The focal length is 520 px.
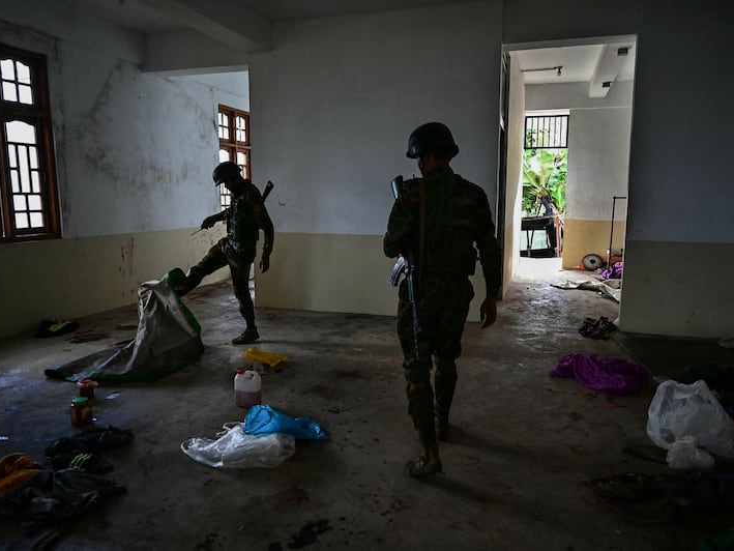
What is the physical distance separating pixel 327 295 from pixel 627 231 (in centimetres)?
323

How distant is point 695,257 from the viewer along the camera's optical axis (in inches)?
189

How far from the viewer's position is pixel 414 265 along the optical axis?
8.00 feet

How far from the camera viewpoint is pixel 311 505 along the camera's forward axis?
2214 mm

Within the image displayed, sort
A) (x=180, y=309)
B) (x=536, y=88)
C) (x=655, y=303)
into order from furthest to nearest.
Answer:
(x=536, y=88), (x=655, y=303), (x=180, y=309)

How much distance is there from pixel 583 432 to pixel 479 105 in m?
3.49

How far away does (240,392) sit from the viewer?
10.5 feet

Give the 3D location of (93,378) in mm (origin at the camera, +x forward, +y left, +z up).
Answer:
(3629, 1919, -723)

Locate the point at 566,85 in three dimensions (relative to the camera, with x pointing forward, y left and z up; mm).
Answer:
(8865, -3446, 3275)

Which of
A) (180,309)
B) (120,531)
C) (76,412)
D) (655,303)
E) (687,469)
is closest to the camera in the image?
(120,531)

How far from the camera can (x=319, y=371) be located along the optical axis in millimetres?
3916

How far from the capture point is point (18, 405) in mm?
3277

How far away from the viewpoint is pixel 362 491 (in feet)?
7.61

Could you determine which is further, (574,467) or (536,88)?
(536,88)

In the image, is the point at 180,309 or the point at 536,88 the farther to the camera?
the point at 536,88

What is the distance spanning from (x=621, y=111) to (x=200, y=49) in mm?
6862

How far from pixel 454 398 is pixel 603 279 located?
5.56m

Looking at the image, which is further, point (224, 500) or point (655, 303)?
point (655, 303)

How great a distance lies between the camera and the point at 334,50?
18.5 ft

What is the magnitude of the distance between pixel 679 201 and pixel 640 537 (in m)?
3.79

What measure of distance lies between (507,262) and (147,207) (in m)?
4.81

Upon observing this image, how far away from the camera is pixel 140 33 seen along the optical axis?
6292mm

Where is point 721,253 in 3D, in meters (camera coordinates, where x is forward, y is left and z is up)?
(4.75, -3.28, 0.21)
